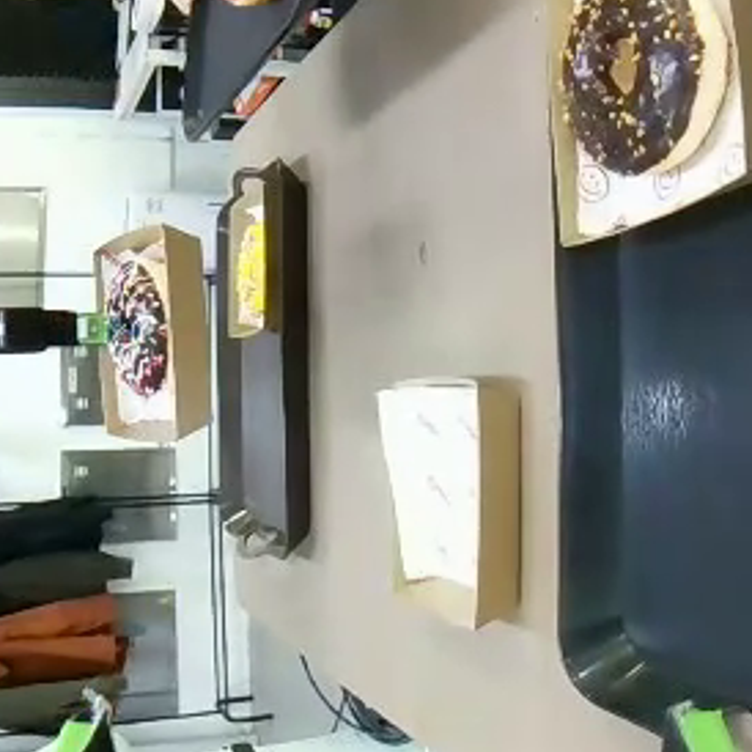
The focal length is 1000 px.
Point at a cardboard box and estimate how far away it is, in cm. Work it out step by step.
Location: (454, 445)
Opposite edges: (450, 380), (450, 621)
Size in pixels = 621 - 380 = 241 px
True size ≈ 15.0 cm
Distance from the camera = focal length · true size / size in pixels = 1000 · 15.0 / 241 = 62.2 cm
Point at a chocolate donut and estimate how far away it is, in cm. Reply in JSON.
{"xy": [649, 48], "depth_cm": 37.4}
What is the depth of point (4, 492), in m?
3.940
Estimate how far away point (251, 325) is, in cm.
99.9
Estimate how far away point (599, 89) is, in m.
0.408
